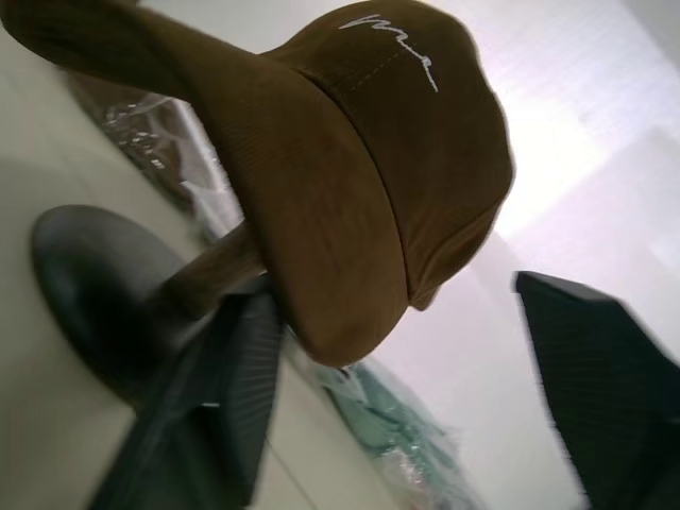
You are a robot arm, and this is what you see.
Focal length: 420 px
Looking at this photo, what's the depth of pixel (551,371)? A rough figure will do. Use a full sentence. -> Seen from the camera, pixel (551,371) lies at a depth of 0.09 m.
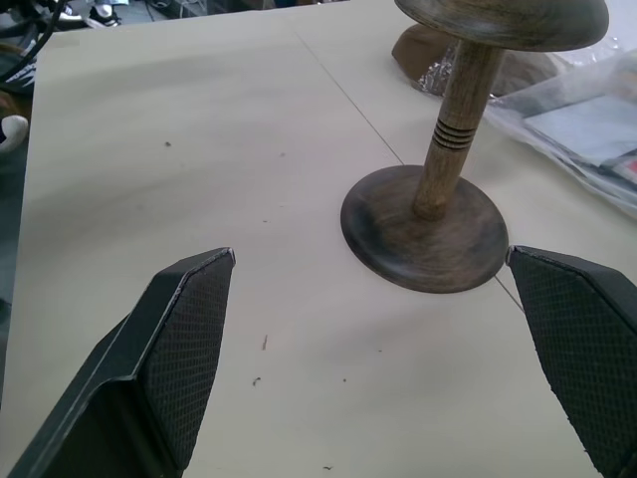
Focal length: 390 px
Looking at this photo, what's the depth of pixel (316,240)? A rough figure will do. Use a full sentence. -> Seen from the camera, pixel (316,240) lies at a depth of 0.34 m.
